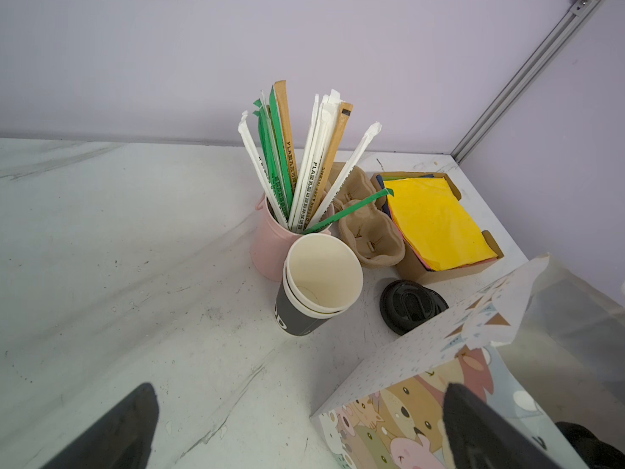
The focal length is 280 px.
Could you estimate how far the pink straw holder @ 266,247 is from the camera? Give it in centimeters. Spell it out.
Thirty-eight centimetres

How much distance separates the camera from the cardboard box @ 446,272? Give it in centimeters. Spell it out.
Forty-nine centimetres

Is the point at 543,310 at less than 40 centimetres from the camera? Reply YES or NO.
YES

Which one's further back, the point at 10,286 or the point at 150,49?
The point at 150,49

